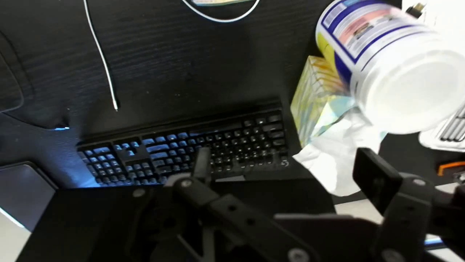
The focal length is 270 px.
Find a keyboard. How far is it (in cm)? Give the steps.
Position in the image: (134, 157)
Edges: (87, 167), (285, 137)
Size in pixels = sqrt((285 - 87)^2 + (167 - 137)^2) = 200 px
True size ≈ 43.0 cm
Distance = focal length * true size / size in pixels = 270 * 43.0 / 200 = 58.0 cm
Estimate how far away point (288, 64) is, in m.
0.473
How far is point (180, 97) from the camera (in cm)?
51.2
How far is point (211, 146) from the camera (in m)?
0.544
